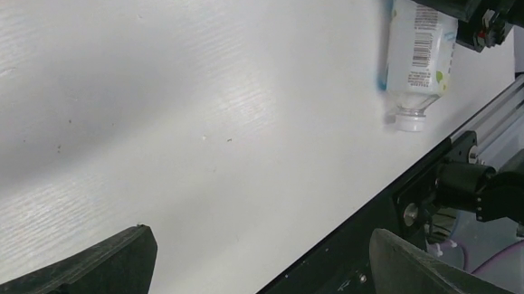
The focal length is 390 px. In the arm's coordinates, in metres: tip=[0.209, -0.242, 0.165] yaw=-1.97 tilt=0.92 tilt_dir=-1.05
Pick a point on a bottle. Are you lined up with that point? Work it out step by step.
Bottle: at (423, 29)
Where the gripper would land if lowered vertically: (125, 178)
Error right in the image ~ 0.271 m
Error up in the image ~ 0.122 m
Image right, in the arm's axes = (cos(yaw), sin(yaw)) = (cos(-1.97), sin(-1.97)) = (-0.389, -0.921)
Image up, in the arm's axes = (-sin(yaw), cos(yaw)) = (0.921, -0.389)
Move = error right * image right + error up * image up = 0.271 * (-0.389, -0.921) + 0.122 * (0.921, -0.389) = (0.007, -0.297) m
Target = tip + move = (0.209, -0.242) + (0.007, -0.297) = (0.216, -0.539) m
Distance to move = sqrt(0.007**2 + (-0.297)**2) = 0.297 m
Lined up (within 0.02 m)? 0.297 >= 0.02, so no
